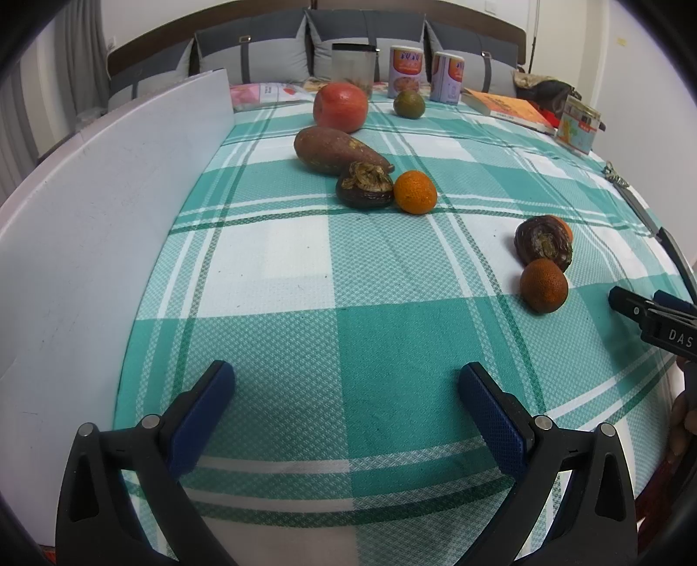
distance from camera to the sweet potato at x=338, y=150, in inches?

About 7.6 in.

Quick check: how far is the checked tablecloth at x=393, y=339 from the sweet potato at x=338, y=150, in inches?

6.0 in or so.

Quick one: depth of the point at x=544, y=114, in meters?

Looks like 0.837 m.

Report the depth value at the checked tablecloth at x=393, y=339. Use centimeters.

Close to 12.2 cm.

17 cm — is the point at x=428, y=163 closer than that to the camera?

No

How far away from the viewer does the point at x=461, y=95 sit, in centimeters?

48.1 cm or so.

